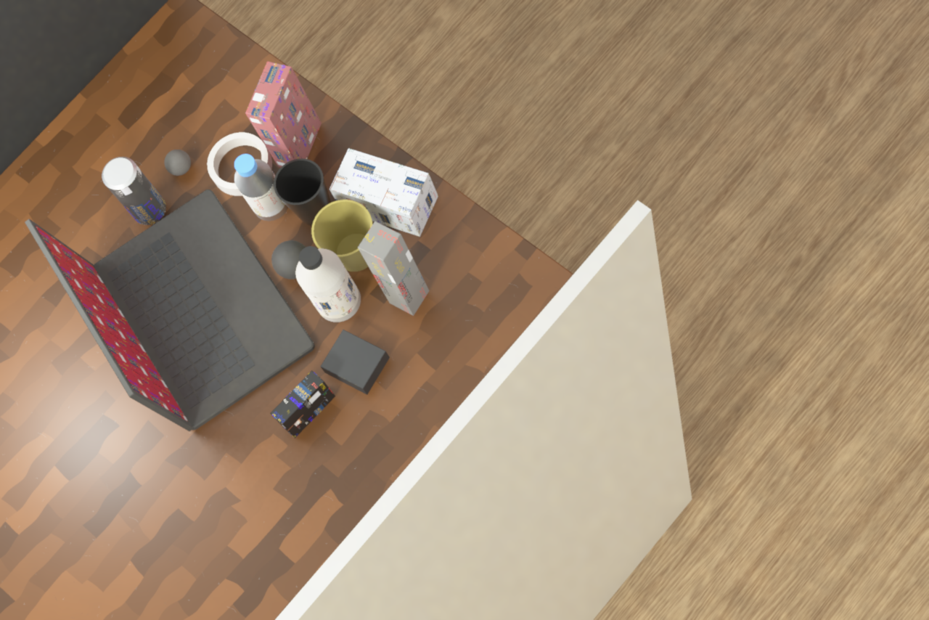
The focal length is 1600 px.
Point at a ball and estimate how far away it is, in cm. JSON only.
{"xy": [287, 258], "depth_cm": 231.1}
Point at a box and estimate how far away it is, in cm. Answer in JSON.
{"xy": [303, 404], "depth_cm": 221.5}
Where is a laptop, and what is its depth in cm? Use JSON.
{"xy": [183, 312], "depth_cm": 235.5}
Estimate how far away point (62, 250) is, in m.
2.281
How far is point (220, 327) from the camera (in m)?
2.336
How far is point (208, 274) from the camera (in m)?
2.371
